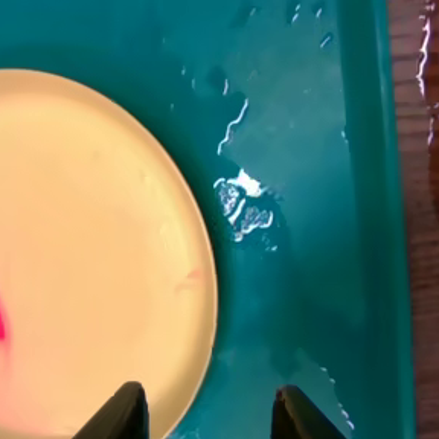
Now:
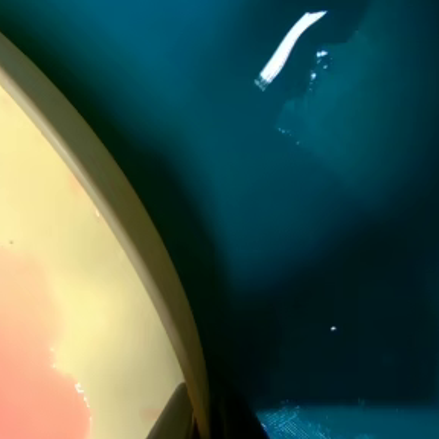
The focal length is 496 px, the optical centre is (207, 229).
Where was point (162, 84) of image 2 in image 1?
[177, 143]
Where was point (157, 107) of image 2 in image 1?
[175, 151]
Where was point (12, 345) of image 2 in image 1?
[97, 276]
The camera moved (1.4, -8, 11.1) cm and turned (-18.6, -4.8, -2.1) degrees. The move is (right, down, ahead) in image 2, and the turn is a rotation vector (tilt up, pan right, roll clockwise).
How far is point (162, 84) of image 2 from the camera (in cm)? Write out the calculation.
Match in image 1: (177, 143)
Lens distortion: small
Corrected for the turn = (177, 143) rotated by (18.6, 4.8, 2.1) degrees = (225, -40)
Parallax in y = -40 - 84 = -124 px
Pixels from centre = -40 - 229 = -269 px
Depth = (focal length · move down - pixels from centre · move ahead) / parallax = (496 · (-8) - (-269) · 11.1) / (-124) = (-3968 - (-2985.9)) / (-124) = -982.1 / (-124) = 7.9 cm
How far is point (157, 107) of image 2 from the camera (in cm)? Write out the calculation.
Match in image 1: (175, 151)
Lens distortion: small
Corrected for the turn = (175, 151) rotated by (18.6, 4.8, 2.1) degrees = (222, -30)
Parallax in y = -30 - 107 = -137 px
Pixels from centre = -30 - 229 = -259 px
Depth = (focal length · move down - pixels from centre · move ahead) / parallax = (496 · (-8) - (-259) · 11.1) / (-137) = (-3968 - (-2874.9)) / (-137) = -1093.1 / (-137) = 8.0 cm
